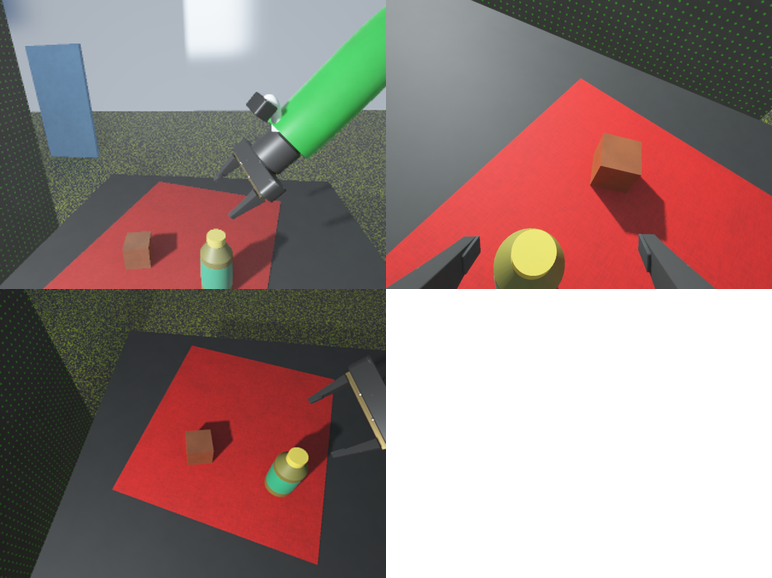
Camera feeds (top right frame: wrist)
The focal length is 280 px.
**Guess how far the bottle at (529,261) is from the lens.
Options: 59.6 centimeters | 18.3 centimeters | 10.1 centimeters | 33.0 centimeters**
18.3 centimeters

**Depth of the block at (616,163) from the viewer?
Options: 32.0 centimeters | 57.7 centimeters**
32.0 centimeters

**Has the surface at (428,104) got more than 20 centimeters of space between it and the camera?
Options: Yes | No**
Yes

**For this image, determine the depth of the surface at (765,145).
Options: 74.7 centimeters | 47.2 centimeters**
47.2 centimeters

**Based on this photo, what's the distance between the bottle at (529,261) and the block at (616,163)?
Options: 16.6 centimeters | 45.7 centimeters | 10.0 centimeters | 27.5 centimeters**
16.6 centimeters

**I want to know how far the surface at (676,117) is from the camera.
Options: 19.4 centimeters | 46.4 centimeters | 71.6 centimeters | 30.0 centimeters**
46.4 centimeters

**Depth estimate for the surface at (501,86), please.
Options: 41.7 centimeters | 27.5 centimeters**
41.7 centimeters

